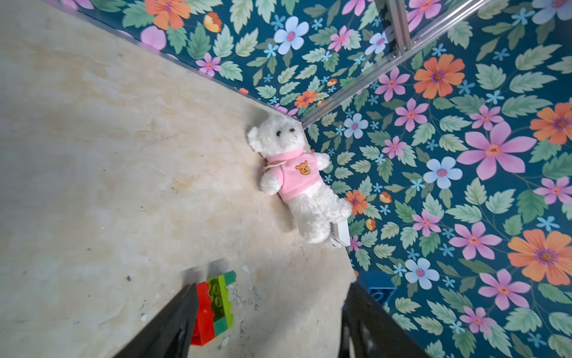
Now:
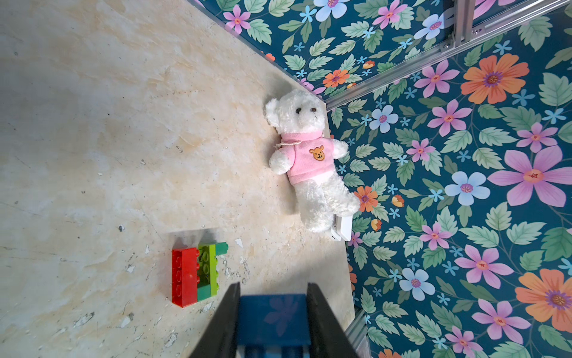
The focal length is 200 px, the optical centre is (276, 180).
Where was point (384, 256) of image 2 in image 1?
[385, 253]
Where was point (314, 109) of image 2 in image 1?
[292, 129]
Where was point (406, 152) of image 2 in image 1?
[382, 152]
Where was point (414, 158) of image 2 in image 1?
[390, 156]
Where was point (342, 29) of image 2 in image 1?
[303, 57]
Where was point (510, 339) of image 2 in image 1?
[517, 305]
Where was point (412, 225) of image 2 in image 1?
[403, 218]
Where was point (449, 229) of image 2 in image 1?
[437, 214]
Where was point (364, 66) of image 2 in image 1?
[328, 84]
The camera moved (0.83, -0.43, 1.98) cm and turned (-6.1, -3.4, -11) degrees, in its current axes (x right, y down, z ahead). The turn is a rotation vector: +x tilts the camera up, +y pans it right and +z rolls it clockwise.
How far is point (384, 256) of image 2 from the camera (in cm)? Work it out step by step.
Same point in image 1: (385, 253)
Lens distortion: small
With the camera's turn undone = (385, 253) rotated by (6.1, 3.4, 11) degrees = (382, 252)
Disparity in y = 252 - 256 = -4 px, too small to triangulate
Depth ≈ 67.5 cm
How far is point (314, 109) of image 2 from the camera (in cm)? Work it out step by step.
Same point in image 1: (292, 129)
Lens distortion: small
With the camera's turn undone = (292, 129) rotated by (6.1, 3.4, 11) degrees = (317, 111)
Disparity in x = 317 - 314 = 3 px, too small to triangulate
Depth ≈ 42.2 cm
